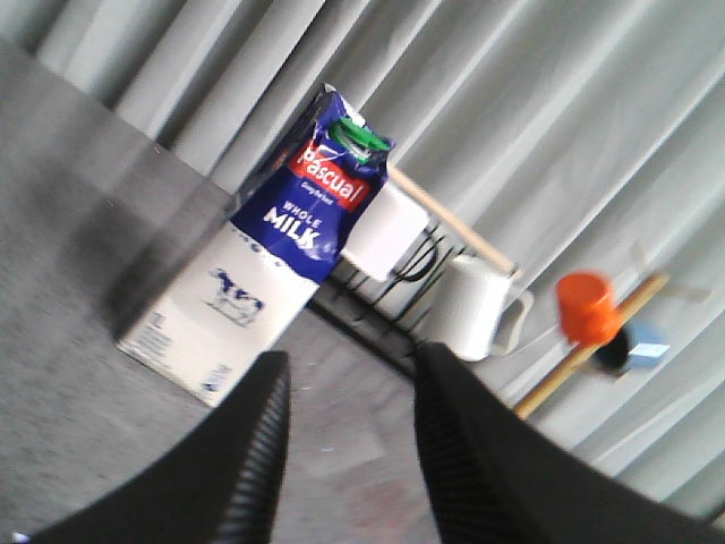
Give the depth of point 474,300 relative to the camera.
Roughly 62.1 cm from the viewpoint.
Which is further off, point 312,31 or point 535,295?
Point 535,295 lies farther out.
In this image, is point 505,234 over 100 cm away from the camera?
No
Is point 259,112 nearer to the point the photo was taken from than point 192,275?
No
